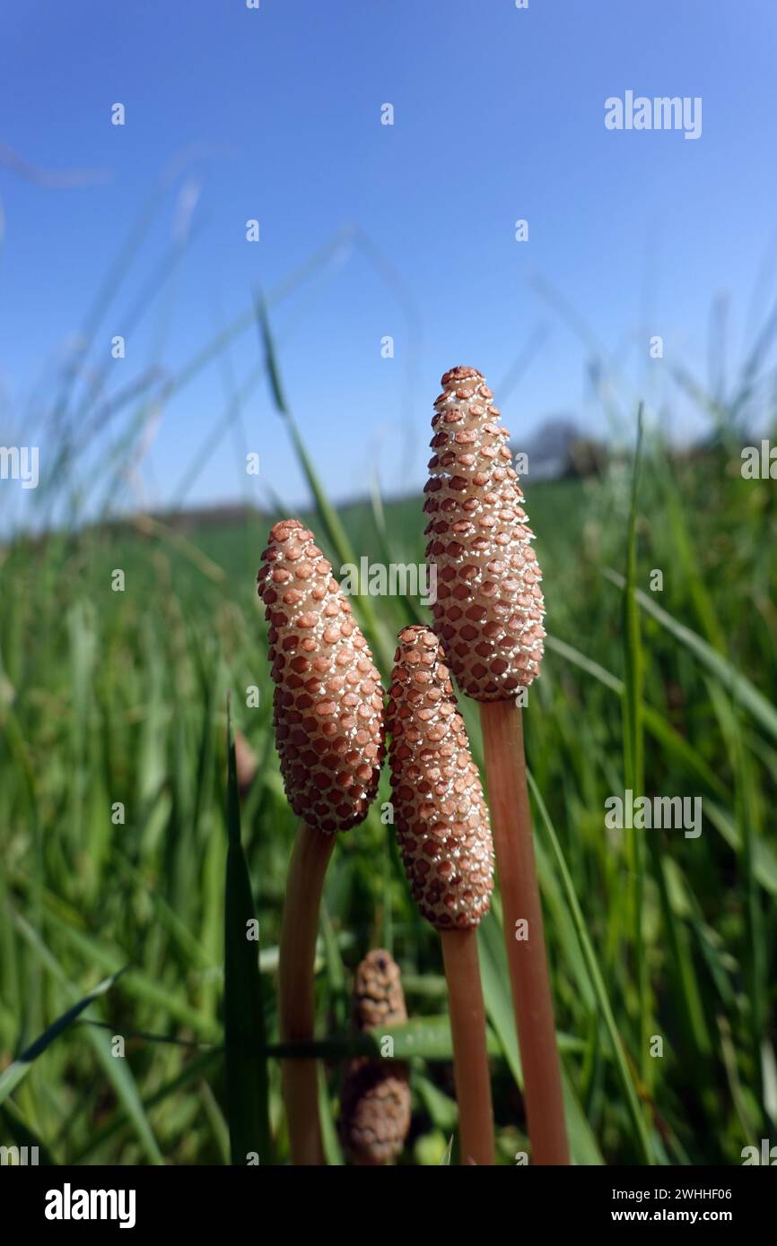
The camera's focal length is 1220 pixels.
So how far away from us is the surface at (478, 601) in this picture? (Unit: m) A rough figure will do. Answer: About 0.12 metres.
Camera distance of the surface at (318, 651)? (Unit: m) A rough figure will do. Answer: About 0.11 metres.
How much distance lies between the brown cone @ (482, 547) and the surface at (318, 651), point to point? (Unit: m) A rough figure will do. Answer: About 0.02 metres.
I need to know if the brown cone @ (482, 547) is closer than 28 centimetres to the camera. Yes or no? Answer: Yes.
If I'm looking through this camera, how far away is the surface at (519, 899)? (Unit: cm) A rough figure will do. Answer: About 12 centimetres.
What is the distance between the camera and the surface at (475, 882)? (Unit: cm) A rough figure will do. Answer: About 12 centimetres.
